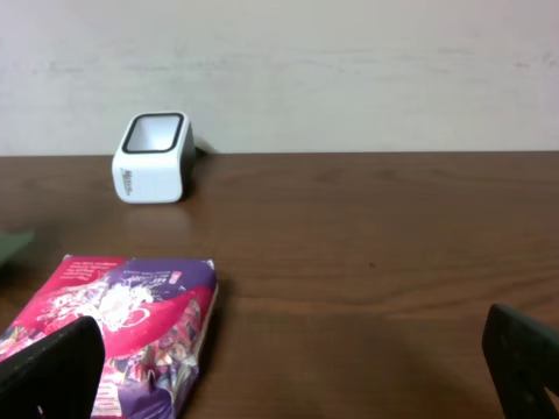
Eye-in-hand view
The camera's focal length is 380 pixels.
> Which half of the picture would contain the purple liner pack, left or right, after a flip that keeps the top and bottom edges where they are?
right
> To turn away from the white barcode scanner, should the wrist camera pan left or right?
right
> The white barcode scanner gets reached by a sideways scan starting at the image centre if the scan goes which way, right or left?
left
> In pixel coordinates where y counts downward from the top row, which of the white barcode scanner or the purple liner pack has the larger y value?
the purple liner pack
